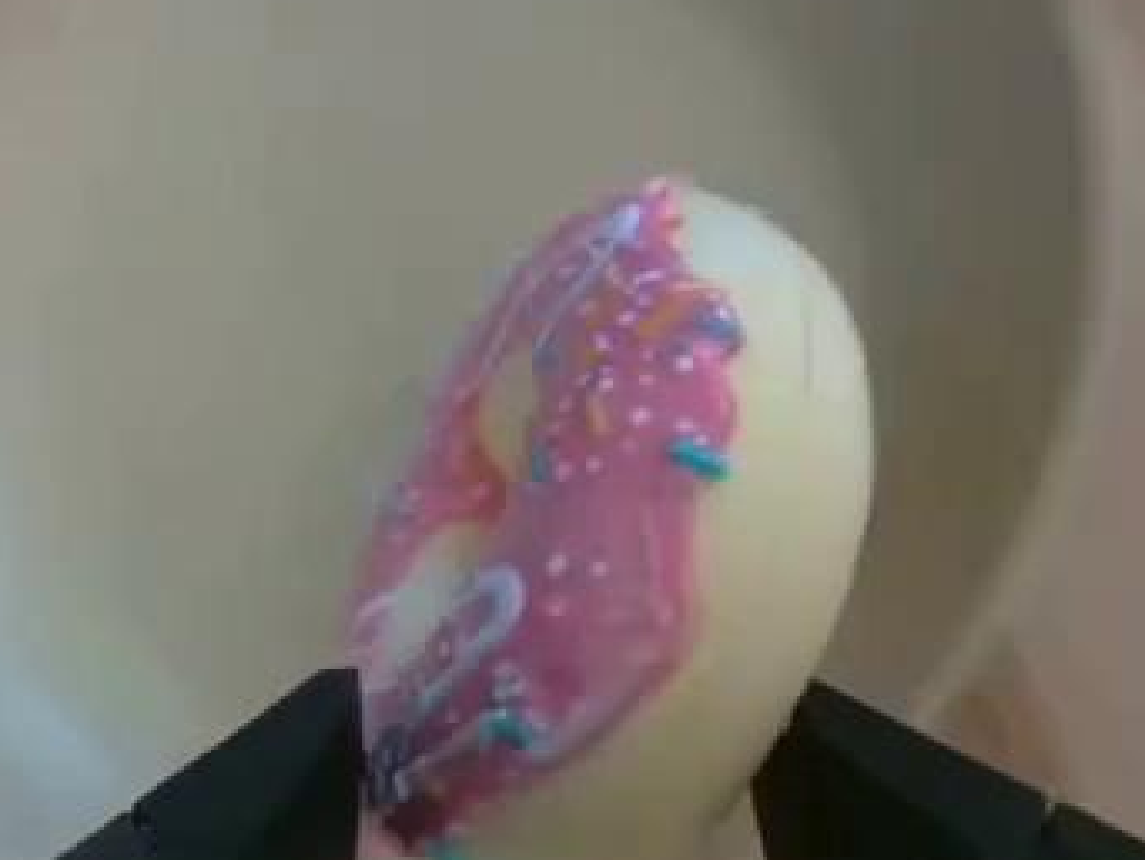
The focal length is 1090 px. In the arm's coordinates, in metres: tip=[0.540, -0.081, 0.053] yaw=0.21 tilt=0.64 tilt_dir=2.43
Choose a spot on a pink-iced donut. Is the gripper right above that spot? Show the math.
Pink-iced donut: pixel (597, 567)
Where the gripper would land: (576, 726)
Offset right in the picture ≈ 0.010 m
Offset up in the picture ≈ 0.013 m
Picture right, in the arm's axes = (cos(yaw), sin(yaw)) = (cos(0.21), sin(0.21)) = (0.978, 0.208)
Picture up, in the arm's axes = (-sin(yaw), cos(yaw)) = (-0.208, 0.978)
Move = offset right × picture right + offset up × picture up = 0.010 × (0.978, 0.208) + 0.013 × (-0.208, 0.978) = (0.007, 0.015) m
Goal = tip + move = (0.540, -0.081) + (0.007, 0.015) = (0.547, -0.066) m
Length of the move = √(0.007² + 0.015²) = 0.017 m
Lined up (within 0.02 m)? 0.017 < 0.02, so yes
